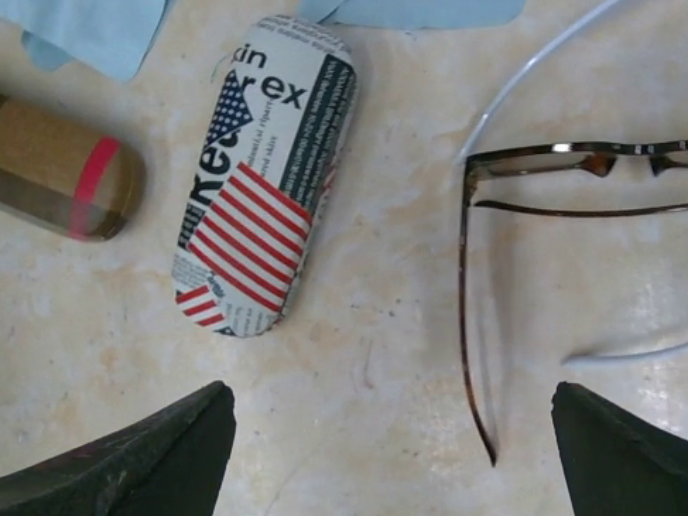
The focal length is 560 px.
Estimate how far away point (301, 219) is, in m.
0.270
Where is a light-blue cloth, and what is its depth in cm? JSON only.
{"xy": [377, 0], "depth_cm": 28.0}
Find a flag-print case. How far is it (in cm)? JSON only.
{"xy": [267, 160], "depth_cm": 26.2}
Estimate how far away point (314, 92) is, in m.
0.259
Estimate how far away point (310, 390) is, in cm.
30.6
